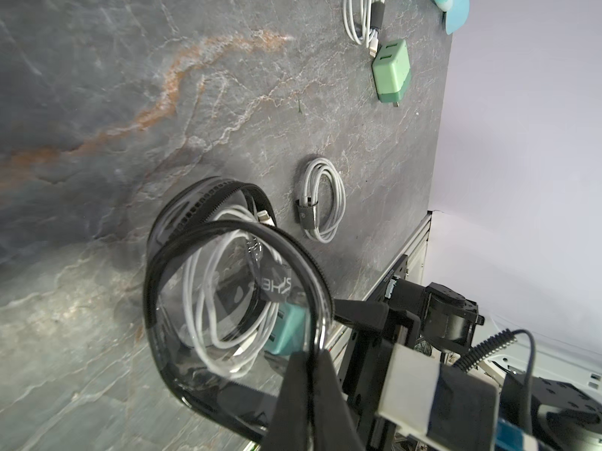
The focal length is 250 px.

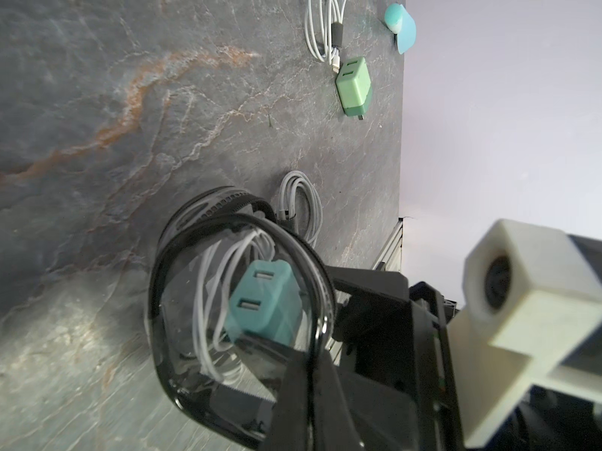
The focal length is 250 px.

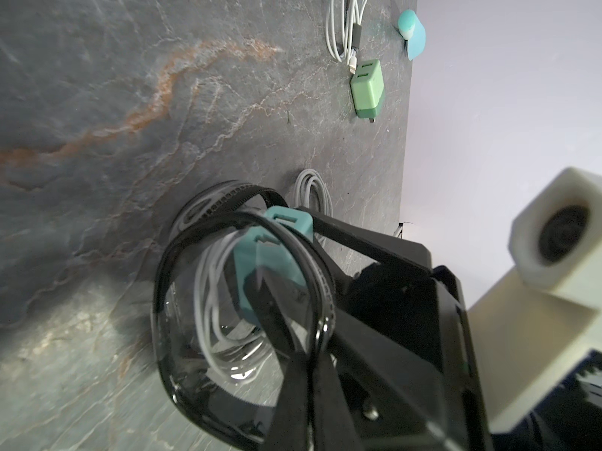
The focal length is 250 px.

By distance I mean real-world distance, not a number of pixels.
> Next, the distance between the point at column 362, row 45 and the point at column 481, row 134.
42.8 centimetres
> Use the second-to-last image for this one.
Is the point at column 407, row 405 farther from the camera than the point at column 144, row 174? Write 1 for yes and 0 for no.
0
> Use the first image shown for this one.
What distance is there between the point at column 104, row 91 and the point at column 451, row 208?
72.0 centimetres
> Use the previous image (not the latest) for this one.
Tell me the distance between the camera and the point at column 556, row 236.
6.9 centimetres
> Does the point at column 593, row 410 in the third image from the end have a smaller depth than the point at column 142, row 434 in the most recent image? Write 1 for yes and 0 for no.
0
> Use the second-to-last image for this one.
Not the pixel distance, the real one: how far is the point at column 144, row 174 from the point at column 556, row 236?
15.9 centimetres
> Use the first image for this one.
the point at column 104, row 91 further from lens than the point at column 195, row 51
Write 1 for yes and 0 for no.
0
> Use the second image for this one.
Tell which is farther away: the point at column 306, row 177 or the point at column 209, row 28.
the point at column 306, row 177
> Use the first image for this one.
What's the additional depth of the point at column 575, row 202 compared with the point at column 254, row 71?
35.8 centimetres
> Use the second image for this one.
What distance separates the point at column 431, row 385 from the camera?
10.4 centimetres
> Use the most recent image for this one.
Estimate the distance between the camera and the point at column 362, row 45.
30.1 centimetres
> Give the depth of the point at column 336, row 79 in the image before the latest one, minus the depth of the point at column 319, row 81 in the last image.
5.8 centimetres
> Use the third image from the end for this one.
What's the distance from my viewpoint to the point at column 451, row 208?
65.1 centimetres
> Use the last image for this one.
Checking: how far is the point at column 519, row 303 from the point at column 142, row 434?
17.9 centimetres
